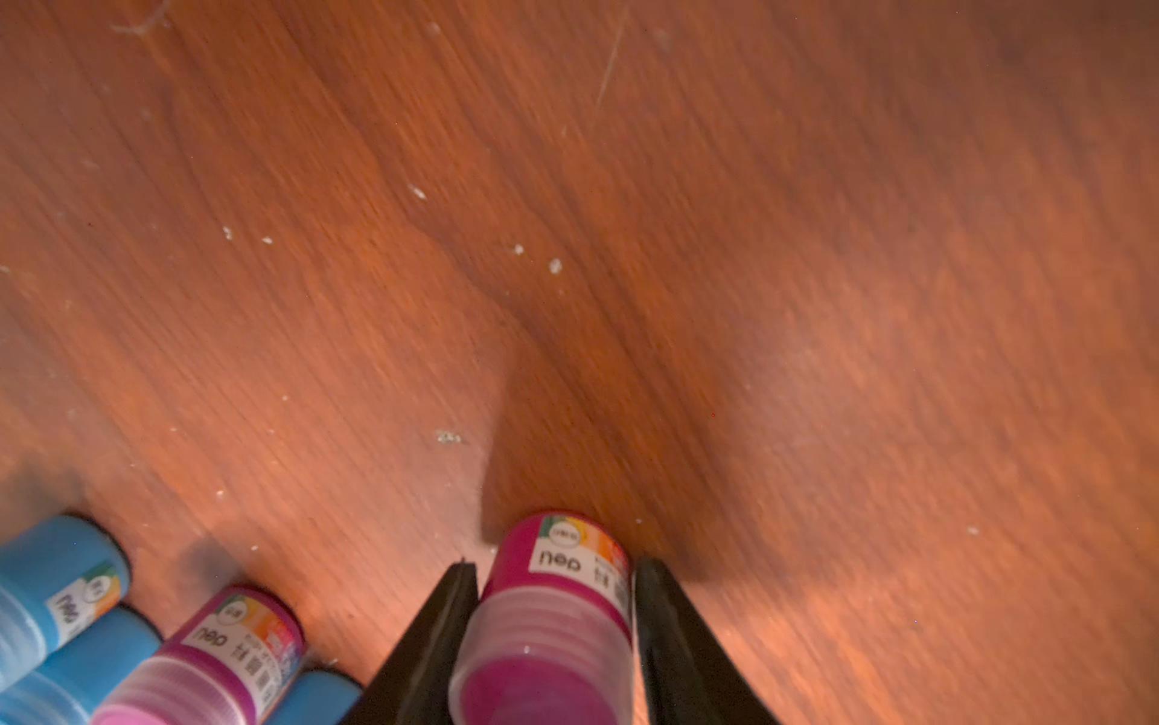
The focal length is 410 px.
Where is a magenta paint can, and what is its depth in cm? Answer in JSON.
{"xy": [545, 653], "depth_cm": 7.2}
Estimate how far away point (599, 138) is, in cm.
7.2
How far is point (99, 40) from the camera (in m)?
0.081
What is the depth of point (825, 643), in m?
0.095
